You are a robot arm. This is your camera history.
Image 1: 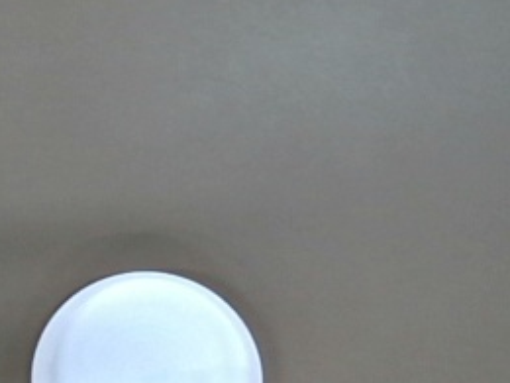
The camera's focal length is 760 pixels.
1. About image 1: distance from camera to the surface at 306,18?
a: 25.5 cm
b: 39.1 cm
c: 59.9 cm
c: 59.9 cm
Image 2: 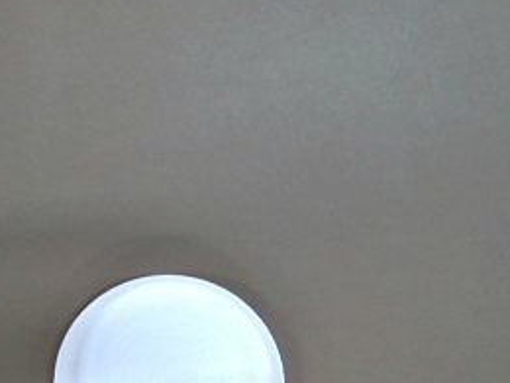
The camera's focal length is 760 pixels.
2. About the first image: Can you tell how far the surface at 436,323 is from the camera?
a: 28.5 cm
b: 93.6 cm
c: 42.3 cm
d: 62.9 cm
d: 62.9 cm
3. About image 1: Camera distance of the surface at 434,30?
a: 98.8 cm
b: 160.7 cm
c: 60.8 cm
c: 60.8 cm
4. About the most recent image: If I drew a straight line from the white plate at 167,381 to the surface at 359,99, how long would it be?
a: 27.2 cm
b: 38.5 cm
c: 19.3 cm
a: 27.2 cm
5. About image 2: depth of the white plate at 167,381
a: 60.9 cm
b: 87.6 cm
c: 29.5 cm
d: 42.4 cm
a: 60.9 cm
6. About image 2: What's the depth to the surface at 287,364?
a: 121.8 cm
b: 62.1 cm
b: 62.1 cm
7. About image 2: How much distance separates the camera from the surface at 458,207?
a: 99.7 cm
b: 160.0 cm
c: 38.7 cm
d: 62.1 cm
d: 62.1 cm
